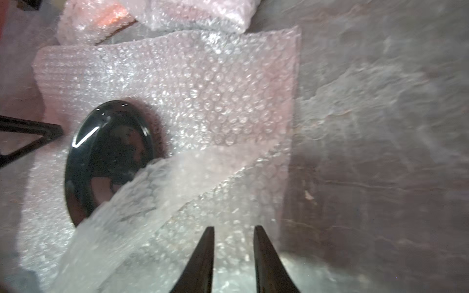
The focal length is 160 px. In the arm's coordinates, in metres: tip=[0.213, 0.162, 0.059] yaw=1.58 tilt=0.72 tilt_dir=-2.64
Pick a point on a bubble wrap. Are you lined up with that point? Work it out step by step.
Bubble wrap: pixel (209, 84)
Going straight down, the gripper lands at: (254, 216)
Error right in the picture ≈ -0.046 m
Error up in the picture ≈ 0.118 m
Picture right, in the arm's axes = (cos(yaw), sin(yaw)) = (cos(1.58), sin(1.58)) = (-0.009, 1.000)
Picture up, in the arm's axes = (-sin(yaw), cos(yaw)) = (-1.000, -0.009)
Move = error right × picture right + error up × picture up = -0.046 × (-0.009, 1.000) + 0.118 × (-1.000, -0.009) = (-0.118, -0.047) m
Goal = tip + move = (0.213, 0.162) + (-0.118, -0.047) = (0.095, 0.115) m
Distance to move = √((-0.118)² + (-0.047)²) = 0.127 m
Lined up (within 0.02 m)? 0.127 ≥ 0.02, so no
